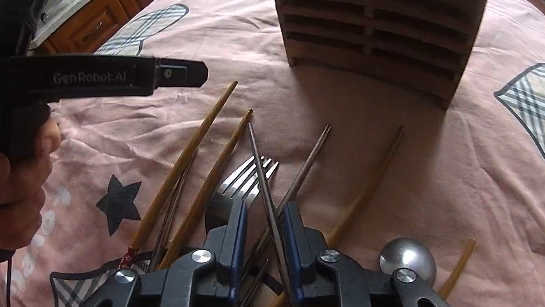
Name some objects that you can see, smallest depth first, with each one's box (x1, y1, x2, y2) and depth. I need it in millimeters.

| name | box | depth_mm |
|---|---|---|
| silver spoon | [379, 237, 437, 287] | 108 |
| metal chopstick | [147, 149, 197, 273] | 139 |
| silver fork | [205, 156, 279, 232] | 152 |

